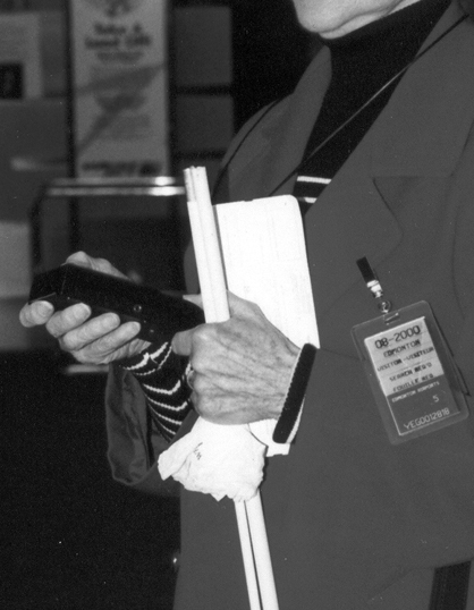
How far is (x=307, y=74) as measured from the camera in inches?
61.9

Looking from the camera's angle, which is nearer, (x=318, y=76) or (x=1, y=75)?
(x=318, y=76)

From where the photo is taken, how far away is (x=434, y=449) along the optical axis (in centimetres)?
127

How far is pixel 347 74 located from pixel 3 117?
4.51 metres

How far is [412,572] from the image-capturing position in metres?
1.39

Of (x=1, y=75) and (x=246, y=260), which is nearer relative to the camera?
(x=246, y=260)

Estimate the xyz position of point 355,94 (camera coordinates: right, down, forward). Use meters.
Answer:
(0.12, -0.22, 1.49)

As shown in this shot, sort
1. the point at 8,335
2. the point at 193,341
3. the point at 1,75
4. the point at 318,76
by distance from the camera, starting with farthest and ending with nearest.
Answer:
the point at 1,75 → the point at 8,335 → the point at 318,76 → the point at 193,341

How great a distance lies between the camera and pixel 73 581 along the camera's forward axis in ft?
10.9

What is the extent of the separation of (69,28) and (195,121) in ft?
2.31

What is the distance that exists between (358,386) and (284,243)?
164mm

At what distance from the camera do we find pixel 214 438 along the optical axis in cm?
131

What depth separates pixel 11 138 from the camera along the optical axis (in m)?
5.97

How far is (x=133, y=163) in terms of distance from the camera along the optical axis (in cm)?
557

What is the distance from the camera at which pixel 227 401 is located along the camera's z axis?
1291mm

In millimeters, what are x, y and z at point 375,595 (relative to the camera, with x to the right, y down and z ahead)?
(131, 275, 1390)

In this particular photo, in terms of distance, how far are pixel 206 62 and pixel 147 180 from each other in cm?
59

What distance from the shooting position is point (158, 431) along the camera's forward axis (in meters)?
1.58

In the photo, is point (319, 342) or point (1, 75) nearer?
point (319, 342)

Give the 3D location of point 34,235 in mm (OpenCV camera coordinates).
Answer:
(-720, -248, 5162)

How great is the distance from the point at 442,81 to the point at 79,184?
4.08 m

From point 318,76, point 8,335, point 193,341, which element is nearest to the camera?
point 193,341

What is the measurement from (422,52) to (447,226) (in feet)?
0.62
